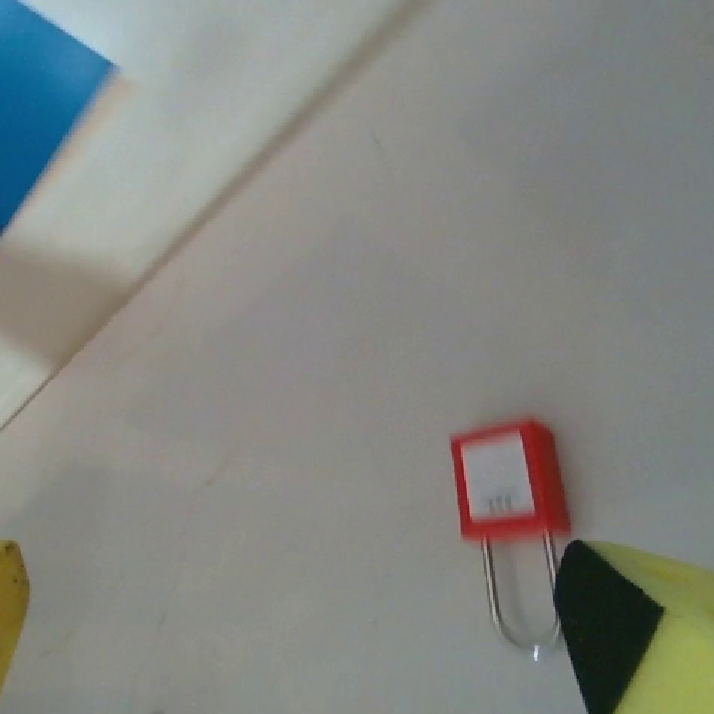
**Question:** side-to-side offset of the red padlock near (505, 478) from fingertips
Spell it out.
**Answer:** Right three inches.

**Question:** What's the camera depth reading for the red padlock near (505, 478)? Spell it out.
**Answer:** Nine inches.

